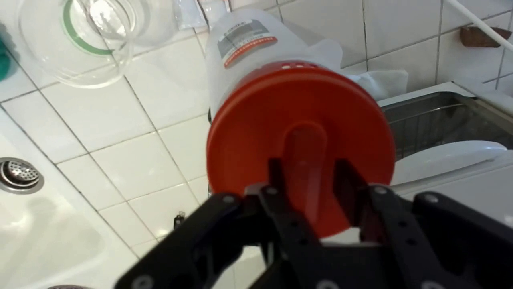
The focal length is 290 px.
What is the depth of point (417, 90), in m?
0.481
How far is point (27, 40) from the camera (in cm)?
35.7
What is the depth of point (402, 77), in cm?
45.5
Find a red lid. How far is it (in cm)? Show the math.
Pixel: (298, 115)
Edges: (219, 110), (389, 180)
Span in the image = √((389 - 219)² + (180 - 110)²) = 184 px
Real span ≈ 11.2 cm
Distance from the camera = focal length · real span / span in the image = 290 · 11.2 / 184 = 17.7 cm
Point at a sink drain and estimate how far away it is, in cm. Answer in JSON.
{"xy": [22, 181], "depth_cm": 70.6}
